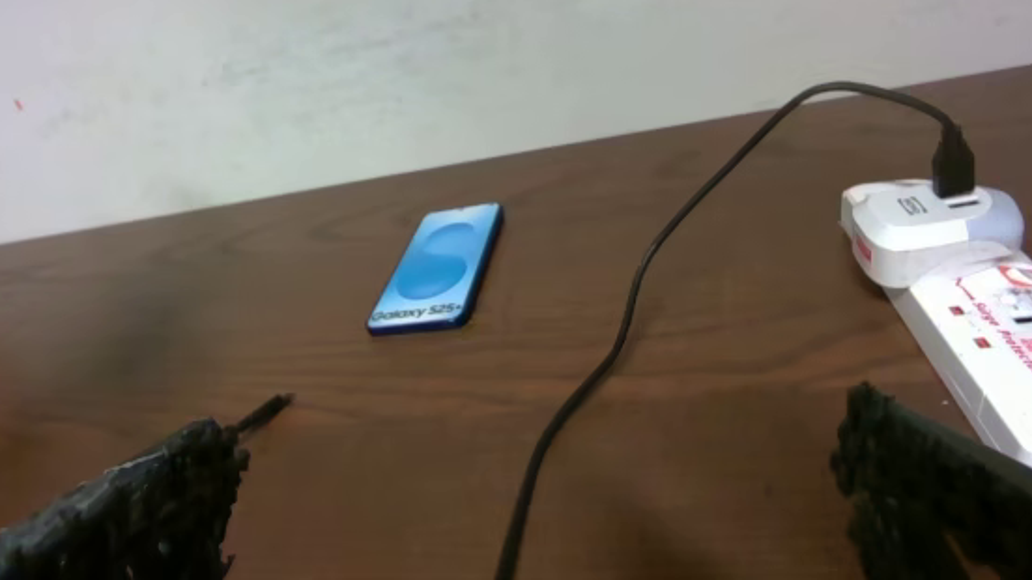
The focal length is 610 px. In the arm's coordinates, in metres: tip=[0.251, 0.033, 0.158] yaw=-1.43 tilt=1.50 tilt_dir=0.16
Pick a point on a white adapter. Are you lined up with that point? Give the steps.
White adapter: pixel (905, 219)
Where the gripper would land if lowered straight down: below the picture
Error right in the picture ≈ 0.169 m
Error up in the picture ≈ 0.197 m
Picture right, in the arm's axes = (cos(yaw), sin(yaw)) = (cos(-1.43), sin(-1.43)) = (0.140, -0.990)
Picture up, in the arm's axes = (-sin(yaw), cos(yaw)) = (0.990, 0.140)
Move = error right × picture right + error up × picture up = 0.169 × (0.140, -0.990) + 0.197 × (0.990, 0.140) = (0.219, -0.140) m
New position = tip + move = (0.251, 0.033) + (0.219, -0.140) = (0.470, -0.107) m
Distance to move = √(0.219² + (-0.140)²) = 0.260 m
Lined up (within 0.02 m)? 0.260 ≥ 0.02, so no
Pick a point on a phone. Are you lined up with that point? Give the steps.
Phone: pixel (436, 272)
Where the gripper would land if lowered straight down: below the picture
Error right in the picture ≈ -0.098 m
Error up in the picture ≈ 0.313 m
Picture right, in the arm's axes = (cos(yaw), sin(yaw)) = (cos(-1.43), sin(-1.43)) = (0.140, -0.990)
Picture up, in the arm's axes = (-sin(yaw), cos(yaw)) = (0.990, 0.140)
Move = error right × picture right + error up × picture up = -0.098 × (0.140, -0.990) + 0.313 × (0.990, 0.140) = (0.296, 0.141) m
New position = tip + move = (0.251, 0.033) + (0.296, 0.141) = (0.547, 0.174) m
Distance to move = √(0.296² + 0.141²) = 0.328 m
Lined up (within 0.02 m)? 0.328 ≥ 0.02, so no
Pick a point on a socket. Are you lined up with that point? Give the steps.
Socket: pixel (1019, 335)
Where the gripper would land if lowered straight down: below the picture
Error right in the picture ≈ 0.186 m
Error up in the picture ≈ 0.137 m
Picture right, in the arm's axes = (cos(yaw), sin(yaw)) = (cos(-1.43), sin(-1.43)) = (0.140, -0.990)
Picture up, in the arm's axes = (-sin(yaw), cos(yaw)) = (0.990, 0.140)
Move = error right × picture right + error up × picture up = 0.186 × (0.140, -0.990) + 0.137 × (0.990, 0.140) = (0.162, -0.165) m
New position = tip + move = (0.251, 0.033) + (0.162, -0.165) = (0.413, -0.132) m
Distance to move = √(0.162² + (-0.165)²) = 0.231 m
Lined up (within 0.02 m)? 0.231 ≥ 0.02, so no
